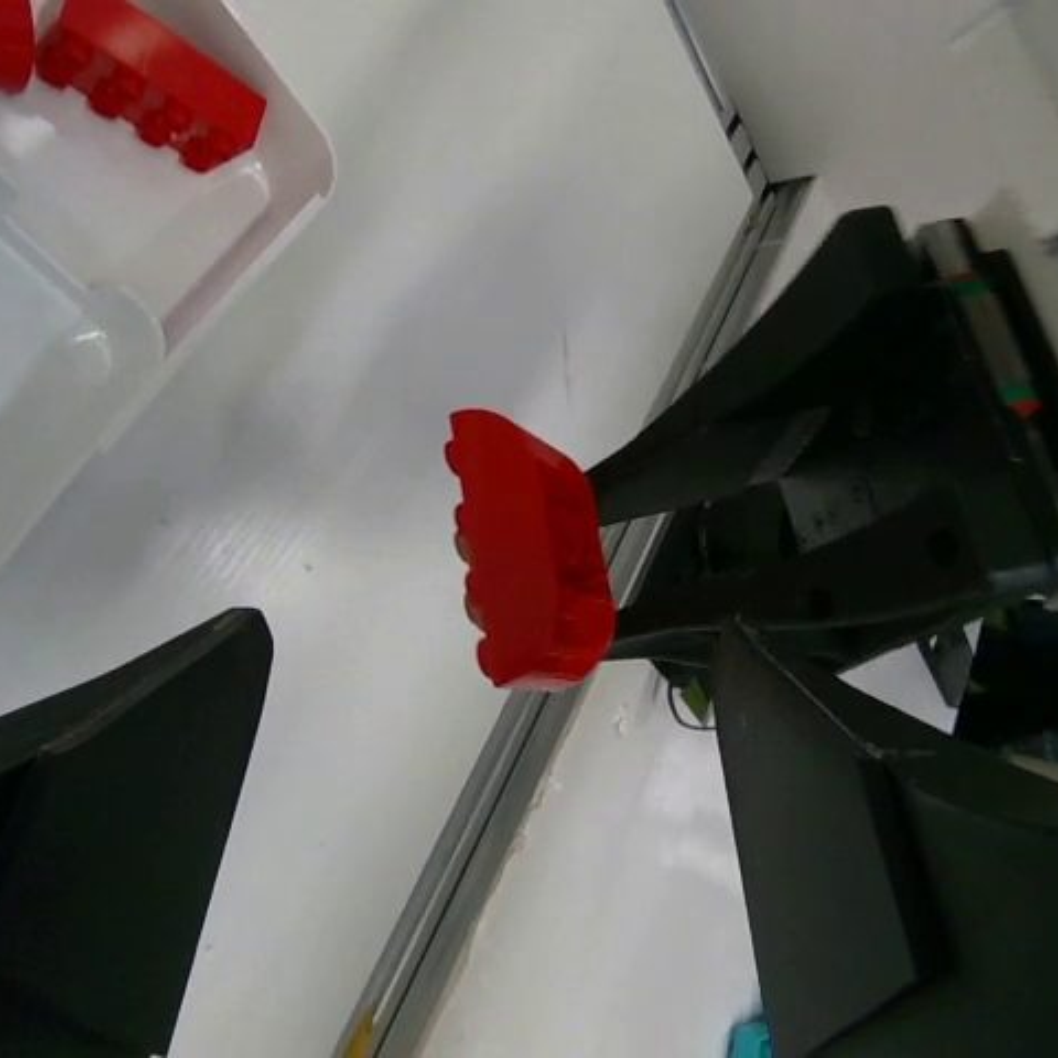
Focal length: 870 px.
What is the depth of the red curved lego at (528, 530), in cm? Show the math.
Actual span ≈ 5.9 cm
Opposite edges: (509, 423), (556, 687)
Apparent span = sqrt((556 - 509)^2 + (687 - 423)^2) = 268 px
Depth = focal length * actual span / apparent span = 870 * 5.9 / 268 = 19.2 cm
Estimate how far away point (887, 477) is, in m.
0.193
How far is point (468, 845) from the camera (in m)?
0.423
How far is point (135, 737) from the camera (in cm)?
10.0
